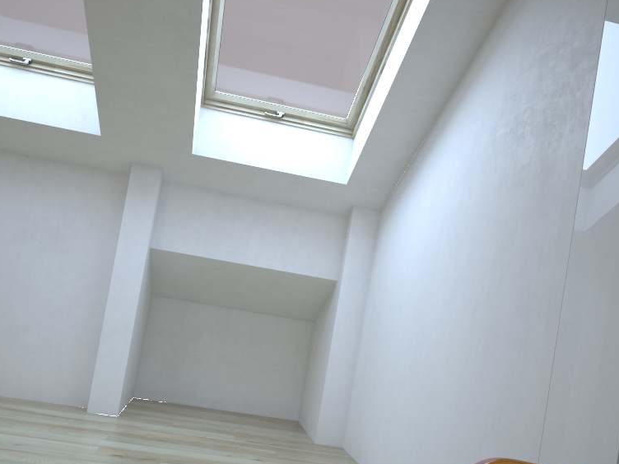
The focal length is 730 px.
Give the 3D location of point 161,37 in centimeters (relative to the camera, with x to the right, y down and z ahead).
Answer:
(-78, -102, 397)

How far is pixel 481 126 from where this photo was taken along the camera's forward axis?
3.50 m

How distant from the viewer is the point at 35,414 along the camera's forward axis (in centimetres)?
452

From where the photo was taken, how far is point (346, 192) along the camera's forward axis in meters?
5.13

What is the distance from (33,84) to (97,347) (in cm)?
179

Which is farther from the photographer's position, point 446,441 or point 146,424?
point 146,424

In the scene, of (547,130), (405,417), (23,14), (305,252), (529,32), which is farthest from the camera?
(305,252)

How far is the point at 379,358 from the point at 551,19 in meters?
2.35

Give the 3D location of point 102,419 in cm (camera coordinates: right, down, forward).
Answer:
(-134, 121, 471)

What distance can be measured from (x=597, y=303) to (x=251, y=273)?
3.51 m

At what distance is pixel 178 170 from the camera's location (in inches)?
201

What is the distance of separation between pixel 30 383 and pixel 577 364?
3976 mm

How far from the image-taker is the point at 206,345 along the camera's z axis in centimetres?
601

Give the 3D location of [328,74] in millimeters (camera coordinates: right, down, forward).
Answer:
(123, -982, 4658)

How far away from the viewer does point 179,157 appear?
16.3ft

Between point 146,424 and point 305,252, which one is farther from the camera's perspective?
point 305,252

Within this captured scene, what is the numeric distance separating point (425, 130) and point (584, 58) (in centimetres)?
186

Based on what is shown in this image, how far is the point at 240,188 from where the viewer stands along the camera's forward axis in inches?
206

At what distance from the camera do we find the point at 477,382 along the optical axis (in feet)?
9.64

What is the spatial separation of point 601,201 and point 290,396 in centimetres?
422

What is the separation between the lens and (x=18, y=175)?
16.9 feet

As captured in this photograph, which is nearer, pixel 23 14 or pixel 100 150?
pixel 23 14

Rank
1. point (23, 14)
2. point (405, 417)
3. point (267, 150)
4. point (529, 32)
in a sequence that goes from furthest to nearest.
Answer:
point (267, 150)
point (23, 14)
point (405, 417)
point (529, 32)
